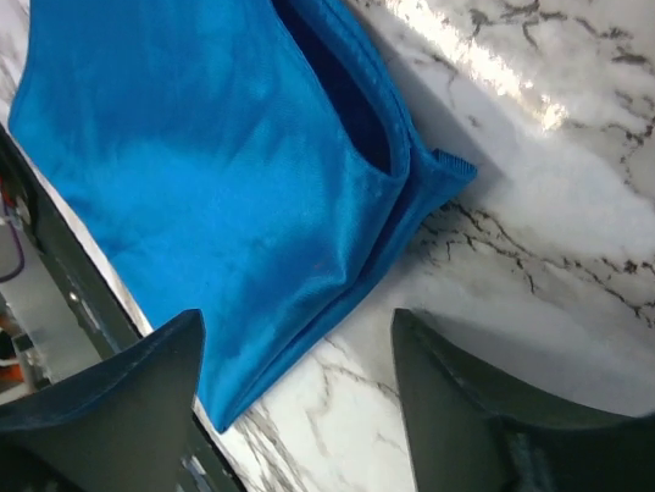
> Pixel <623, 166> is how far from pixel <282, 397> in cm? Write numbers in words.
Eighteen centimetres
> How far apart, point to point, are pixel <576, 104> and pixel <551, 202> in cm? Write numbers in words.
Two centimetres
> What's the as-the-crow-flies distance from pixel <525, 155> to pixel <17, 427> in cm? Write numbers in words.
Eleven centimetres
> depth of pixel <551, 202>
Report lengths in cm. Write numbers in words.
Eleven centimetres
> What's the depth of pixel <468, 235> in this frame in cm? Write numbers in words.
Thirteen centimetres
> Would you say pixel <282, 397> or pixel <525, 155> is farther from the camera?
Pixel <282, 397>
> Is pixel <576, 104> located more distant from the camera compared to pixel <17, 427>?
Yes
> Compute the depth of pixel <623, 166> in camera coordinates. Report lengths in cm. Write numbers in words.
Nine centimetres
